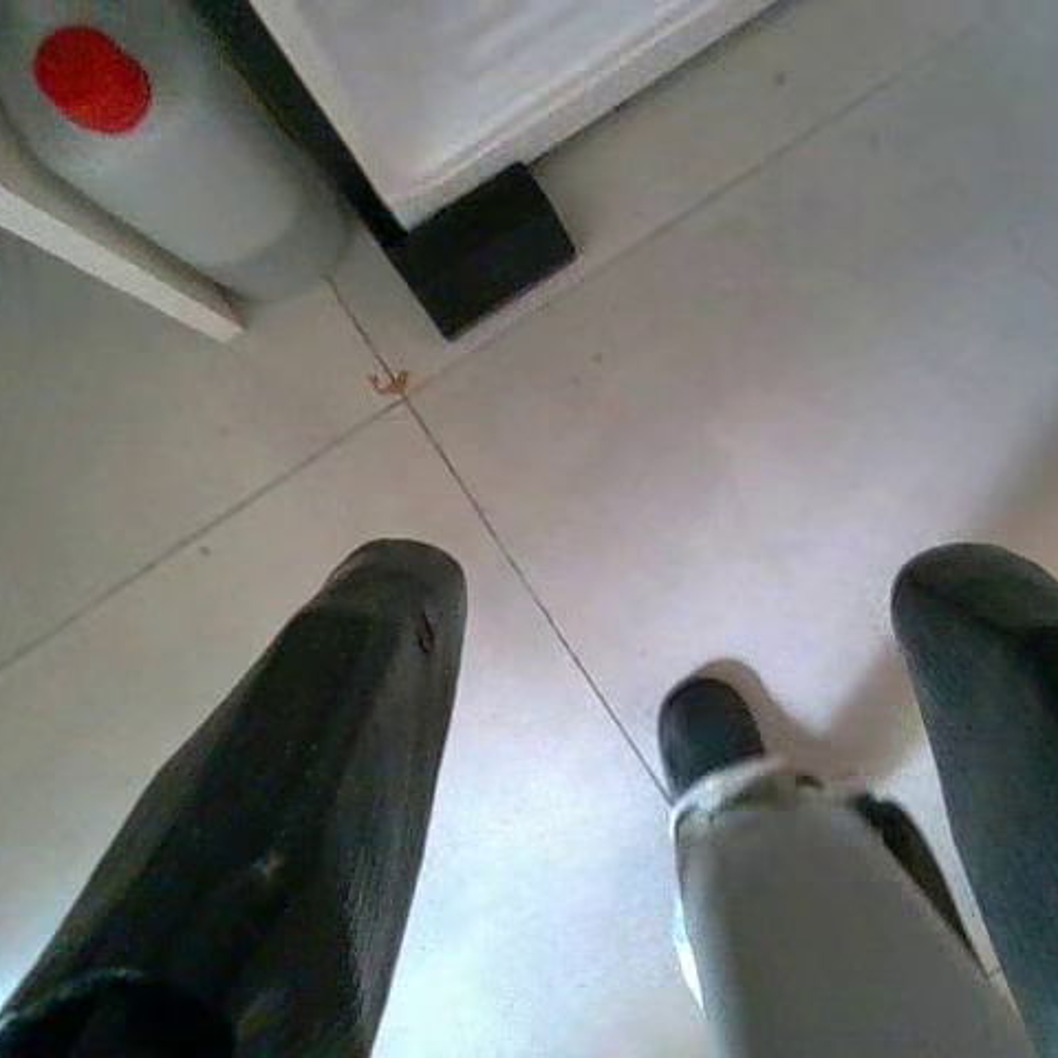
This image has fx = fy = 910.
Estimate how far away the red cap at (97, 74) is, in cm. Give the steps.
True span ≈ 4.2 cm
Endpoints: (62, 115), (122, 47)
Apparent span = √((122 − 62)² + (115 − 47)²) = 91 px
Distance from the camera = focal length × true span ÷ apparent span = 910 × 4.2 ÷ 91 = 42.0 cm
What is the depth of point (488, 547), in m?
0.654
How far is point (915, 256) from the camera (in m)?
0.658
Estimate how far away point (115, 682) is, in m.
0.650
